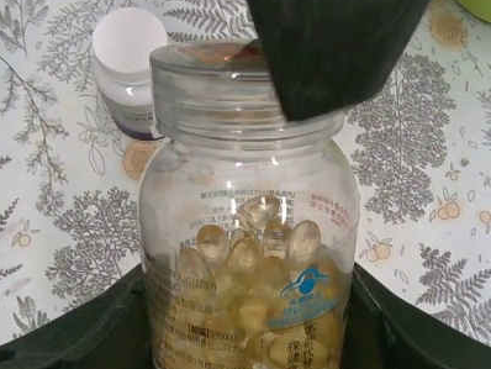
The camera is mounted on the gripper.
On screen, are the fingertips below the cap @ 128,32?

Yes.

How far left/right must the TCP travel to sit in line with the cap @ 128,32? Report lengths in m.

Roughly 0.064 m left for the cap @ 128,32.

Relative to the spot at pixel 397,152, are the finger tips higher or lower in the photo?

In the photo, the finger tips appear lower than the spot at pixel 397,152.

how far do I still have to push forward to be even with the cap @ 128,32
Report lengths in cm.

14.7 cm forward.

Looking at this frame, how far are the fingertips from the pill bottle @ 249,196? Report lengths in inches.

roughly 2.5 in

